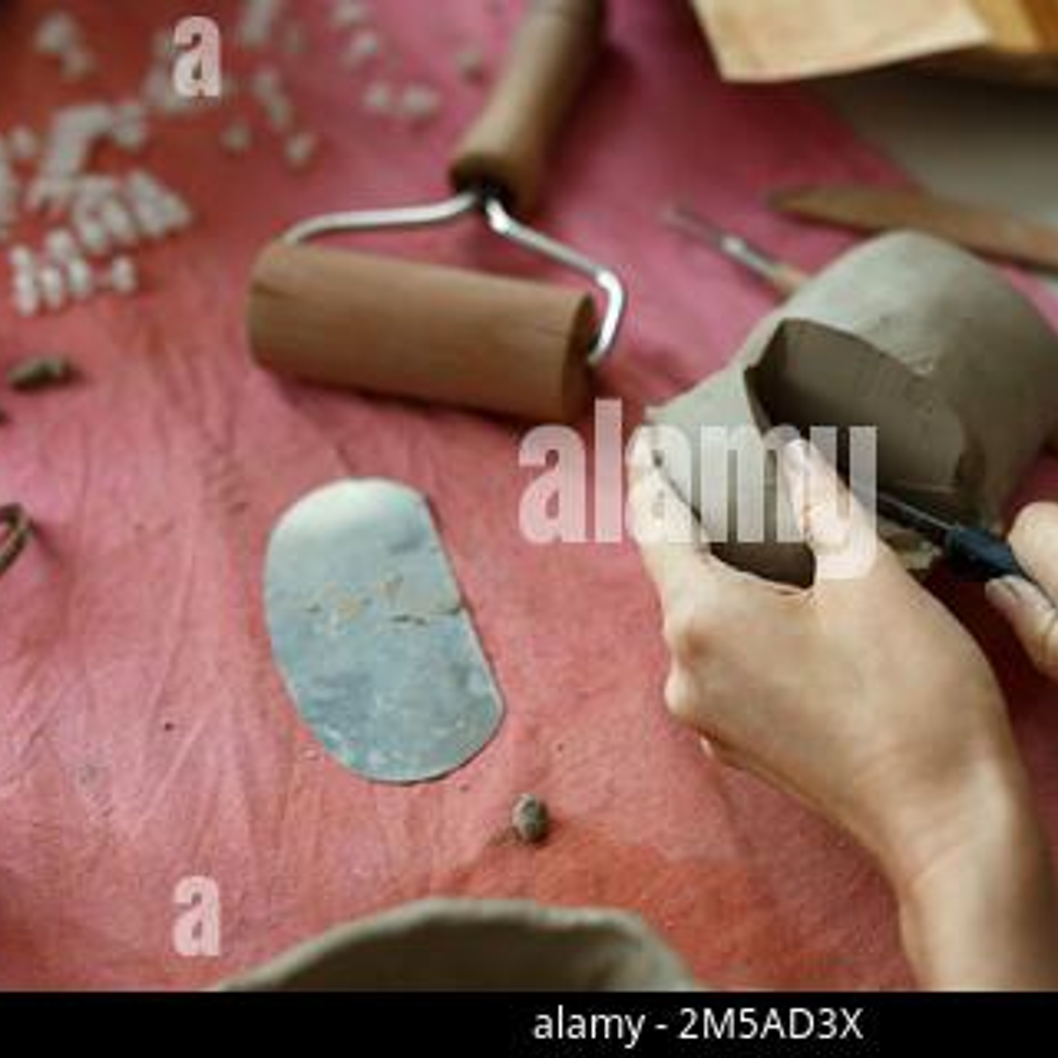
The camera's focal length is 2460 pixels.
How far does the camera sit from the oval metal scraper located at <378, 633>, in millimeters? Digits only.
675

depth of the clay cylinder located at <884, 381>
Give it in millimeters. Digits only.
650

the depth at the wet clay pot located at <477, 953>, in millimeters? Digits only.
560

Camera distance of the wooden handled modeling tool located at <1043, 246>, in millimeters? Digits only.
775

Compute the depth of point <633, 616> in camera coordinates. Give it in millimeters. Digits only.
683

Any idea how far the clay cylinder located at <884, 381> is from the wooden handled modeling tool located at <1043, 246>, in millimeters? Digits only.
146

